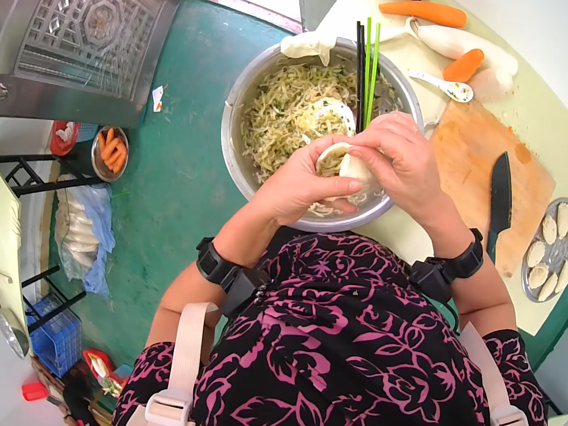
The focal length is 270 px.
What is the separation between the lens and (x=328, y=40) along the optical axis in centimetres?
37.4

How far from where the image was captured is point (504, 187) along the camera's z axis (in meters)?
0.447

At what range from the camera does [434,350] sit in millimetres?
177

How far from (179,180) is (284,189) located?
3.830 feet

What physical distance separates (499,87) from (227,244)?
0.534 m

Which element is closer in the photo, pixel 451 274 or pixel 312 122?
pixel 451 274

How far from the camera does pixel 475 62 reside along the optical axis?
1.109 ft

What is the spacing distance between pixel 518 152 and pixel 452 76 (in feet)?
0.768

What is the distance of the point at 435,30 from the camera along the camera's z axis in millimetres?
367

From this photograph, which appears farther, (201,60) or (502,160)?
(201,60)

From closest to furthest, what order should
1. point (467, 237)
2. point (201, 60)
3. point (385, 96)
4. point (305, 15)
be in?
point (467, 237) → point (385, 96) → point (305, 15) → point (201, 60)

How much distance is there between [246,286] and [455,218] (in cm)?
23.6

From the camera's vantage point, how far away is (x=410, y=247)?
499 mm

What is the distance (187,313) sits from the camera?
9.83 inches

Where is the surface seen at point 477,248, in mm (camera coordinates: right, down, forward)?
(223, 43, 257)

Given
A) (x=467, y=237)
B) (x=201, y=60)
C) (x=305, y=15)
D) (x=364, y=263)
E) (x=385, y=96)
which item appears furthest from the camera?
(x=201, y=60)

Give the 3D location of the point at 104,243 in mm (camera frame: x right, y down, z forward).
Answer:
(-1079, 190, 1366)

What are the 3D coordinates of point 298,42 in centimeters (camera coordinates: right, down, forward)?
(1.9, -27.6, 37.8)

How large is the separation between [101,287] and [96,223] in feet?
1.595

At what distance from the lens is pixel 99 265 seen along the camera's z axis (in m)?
1.410

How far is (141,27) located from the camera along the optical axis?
93.9cm

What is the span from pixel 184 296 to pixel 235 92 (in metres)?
0.317

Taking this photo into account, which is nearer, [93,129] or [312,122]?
[312,122]
